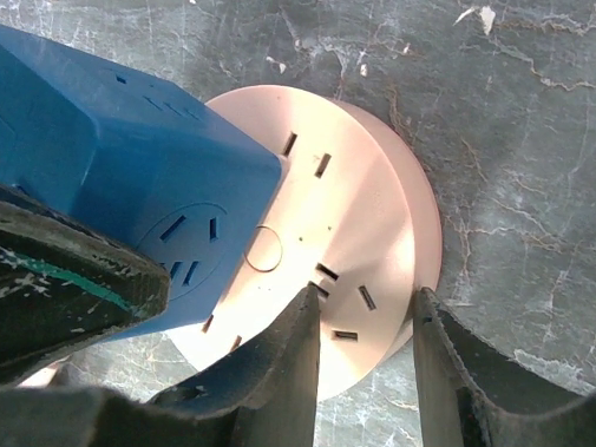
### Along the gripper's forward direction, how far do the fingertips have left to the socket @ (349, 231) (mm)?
Roughly 12 mm.

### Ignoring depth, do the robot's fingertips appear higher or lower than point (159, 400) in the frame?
Higher.

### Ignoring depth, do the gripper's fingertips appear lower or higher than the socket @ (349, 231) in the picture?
Lower.

